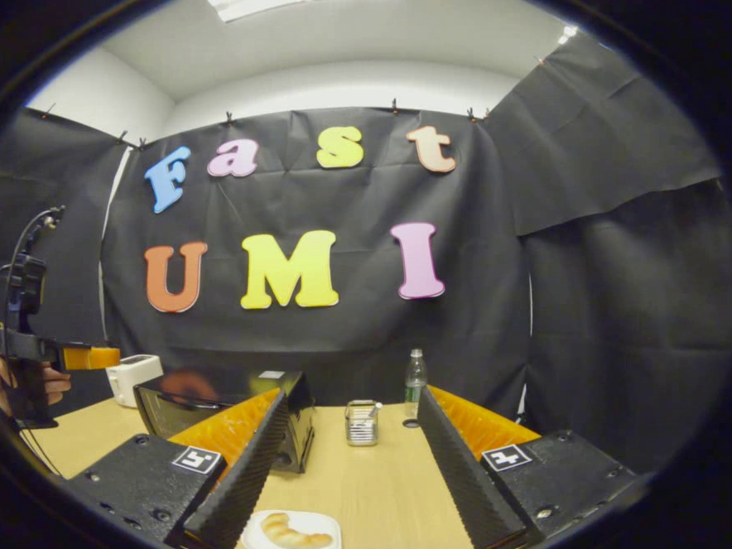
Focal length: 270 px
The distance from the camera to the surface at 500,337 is 33.6 in.
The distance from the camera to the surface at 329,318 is 34.4 in.
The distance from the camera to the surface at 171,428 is 13.5 in.
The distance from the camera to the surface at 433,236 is 36.6 in.
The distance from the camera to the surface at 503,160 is 38.2 in.
